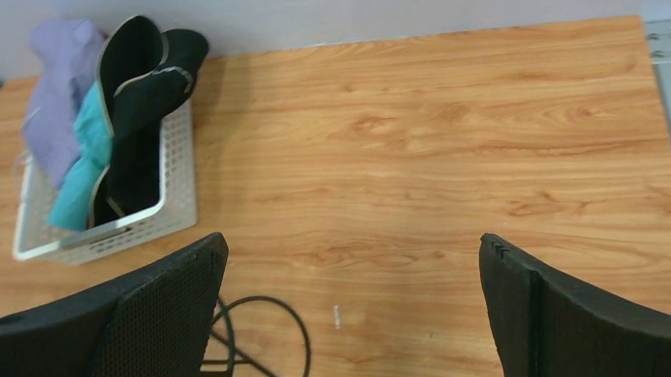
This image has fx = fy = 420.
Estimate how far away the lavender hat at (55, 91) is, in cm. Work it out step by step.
Actual size ≈ 20.4 cm
Edge pixels: (39, 166), (71, 20)
Size in pixels = √((71 - 39)² + (166 - 20)²) = 149 px
Depth = focal length · actual size / size in pixels = 420 · 20.4 / 149 = 57.5 cm
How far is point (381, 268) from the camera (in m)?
0.487
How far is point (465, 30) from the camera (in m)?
0.606
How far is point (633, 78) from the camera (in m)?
0.516
